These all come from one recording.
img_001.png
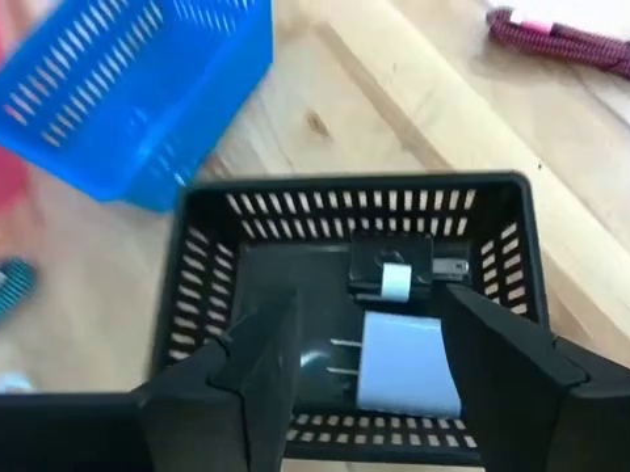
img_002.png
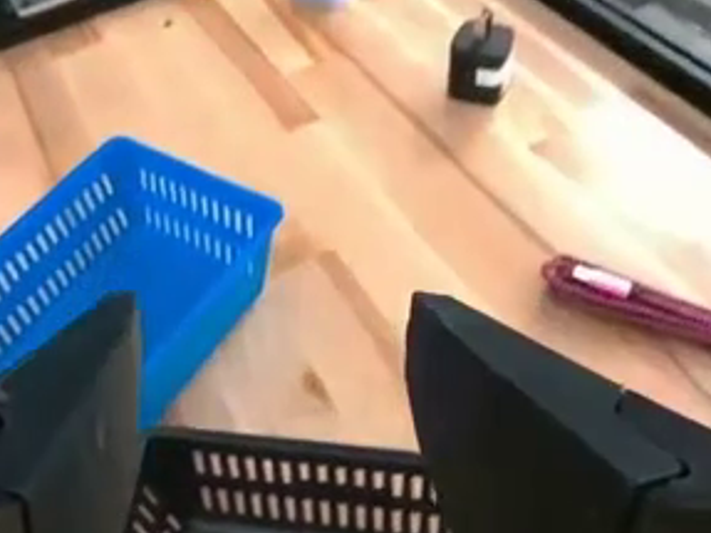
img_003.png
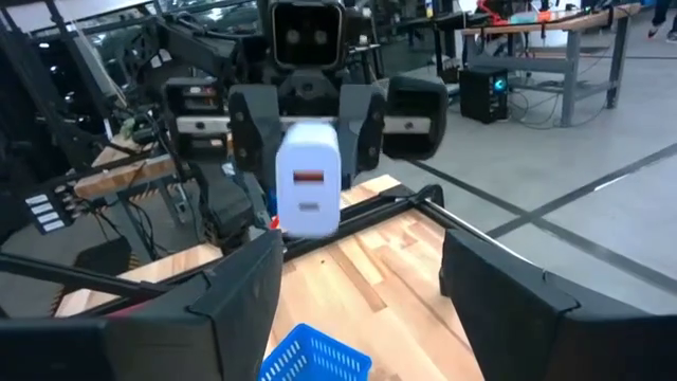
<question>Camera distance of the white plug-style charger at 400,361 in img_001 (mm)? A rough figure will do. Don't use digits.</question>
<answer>One hundred eighty-one millimetres.</answer>
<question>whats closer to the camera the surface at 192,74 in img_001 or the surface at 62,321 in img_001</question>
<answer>The surface at 62,321 in img_001.</answer>
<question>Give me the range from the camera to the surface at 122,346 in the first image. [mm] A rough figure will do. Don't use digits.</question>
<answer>Two hundred thirty-five millimetres.</answer>
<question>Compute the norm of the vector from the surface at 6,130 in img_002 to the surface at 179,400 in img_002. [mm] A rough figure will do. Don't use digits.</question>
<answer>Two hundred fifty-two millimetres.</answer>
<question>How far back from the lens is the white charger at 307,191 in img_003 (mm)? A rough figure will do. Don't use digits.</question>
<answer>One hundred forty-two millimetres.</answer>
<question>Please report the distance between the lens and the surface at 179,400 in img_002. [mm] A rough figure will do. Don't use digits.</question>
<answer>Three hundred seventy-nine millimetres.</answer>
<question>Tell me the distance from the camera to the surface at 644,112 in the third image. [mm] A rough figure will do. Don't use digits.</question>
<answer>Two thousand eight hundred sixty-eight millimetres.</answer>
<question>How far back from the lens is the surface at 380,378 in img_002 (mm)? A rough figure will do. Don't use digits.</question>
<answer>Three hundred eighty-seven millimetres.</answer>
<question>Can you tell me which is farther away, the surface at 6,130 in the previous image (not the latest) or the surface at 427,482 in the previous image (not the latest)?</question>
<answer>The surface at 6,130 in the previous image (not the latest).</answer>
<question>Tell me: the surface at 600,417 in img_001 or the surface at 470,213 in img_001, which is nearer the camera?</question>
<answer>The surface at 600,417 in img_001.</answer>
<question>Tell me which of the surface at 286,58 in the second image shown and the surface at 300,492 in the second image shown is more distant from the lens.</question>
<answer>The surface at 286,58 in the second image shown.</answer>
